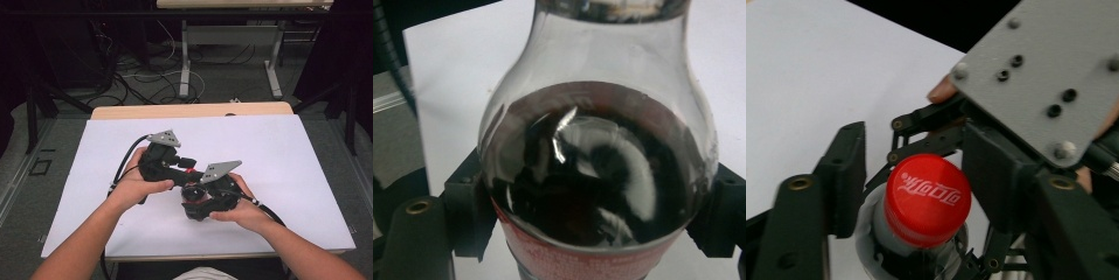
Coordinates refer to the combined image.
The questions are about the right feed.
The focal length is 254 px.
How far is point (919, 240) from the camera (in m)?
0.094
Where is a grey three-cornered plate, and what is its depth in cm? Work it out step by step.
Location: (1052, 75)
Endpoints: (1007, 15), (1116, 99)
Apparent size = √((1116 − 1007)² + (99 − 15)²) = 138 px
Real size ≈ 5.2 cm
Distance = focal length × real size ÷ apparent size = 254 × 5.2 ÷ 138 = 9.6 cm
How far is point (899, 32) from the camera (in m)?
0.481
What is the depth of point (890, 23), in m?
0.488
